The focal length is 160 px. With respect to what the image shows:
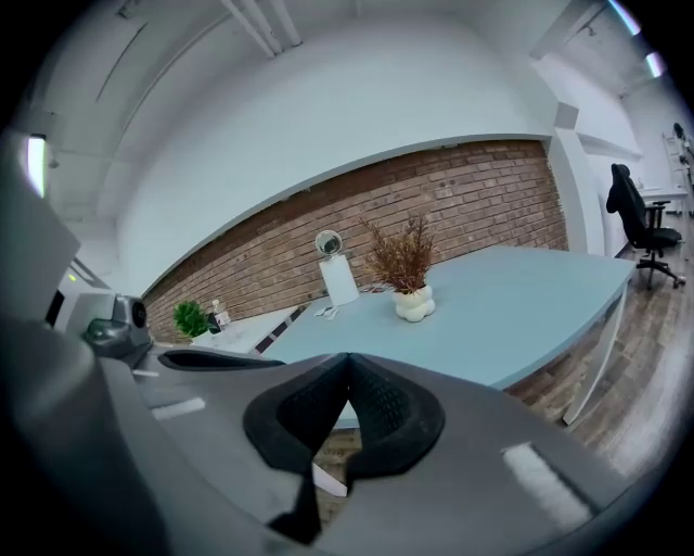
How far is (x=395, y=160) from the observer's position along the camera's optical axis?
0.814 m

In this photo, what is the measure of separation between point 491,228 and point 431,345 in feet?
3.186

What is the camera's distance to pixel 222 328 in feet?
2.081

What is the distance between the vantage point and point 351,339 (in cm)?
41.7

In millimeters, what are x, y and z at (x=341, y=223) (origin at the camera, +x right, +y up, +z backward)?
(-48, 297, -916)

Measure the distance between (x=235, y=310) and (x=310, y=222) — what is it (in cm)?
90.0

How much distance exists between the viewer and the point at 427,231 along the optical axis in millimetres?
860

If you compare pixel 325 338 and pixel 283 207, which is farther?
pixel 283 207

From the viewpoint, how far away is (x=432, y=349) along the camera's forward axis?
0.899ft

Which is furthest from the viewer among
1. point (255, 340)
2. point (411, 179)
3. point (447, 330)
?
point (411, 179)

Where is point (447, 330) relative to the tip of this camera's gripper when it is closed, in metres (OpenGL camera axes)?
(0.214, -0.065, -0.200)

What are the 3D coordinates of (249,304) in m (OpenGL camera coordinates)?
(-0.730, -0.219, -1.086)

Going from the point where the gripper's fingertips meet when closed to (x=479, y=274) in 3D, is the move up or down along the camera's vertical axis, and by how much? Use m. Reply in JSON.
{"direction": "up", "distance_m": 0.055}

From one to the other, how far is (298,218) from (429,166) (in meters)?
0.840

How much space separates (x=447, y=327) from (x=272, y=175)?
1041mm

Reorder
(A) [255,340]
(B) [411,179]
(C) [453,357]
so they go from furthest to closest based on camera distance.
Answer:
(B) [411,179], (A) [255,340], (C) [453,357]

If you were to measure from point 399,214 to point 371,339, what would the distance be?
72.9cm

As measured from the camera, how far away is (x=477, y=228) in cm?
81.0

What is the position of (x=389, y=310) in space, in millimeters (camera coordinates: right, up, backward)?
(130, -113, -510)

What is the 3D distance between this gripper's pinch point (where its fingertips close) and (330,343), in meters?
0.354

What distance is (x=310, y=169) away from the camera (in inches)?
30.00

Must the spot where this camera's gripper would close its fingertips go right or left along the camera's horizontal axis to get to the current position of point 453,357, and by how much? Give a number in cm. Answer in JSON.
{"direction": "right", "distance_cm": 18.3}

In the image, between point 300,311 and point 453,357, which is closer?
point 453,357

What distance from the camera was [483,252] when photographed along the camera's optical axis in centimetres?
73.2

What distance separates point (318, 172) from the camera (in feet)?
2.494

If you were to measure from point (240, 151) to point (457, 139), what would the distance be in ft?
4.279
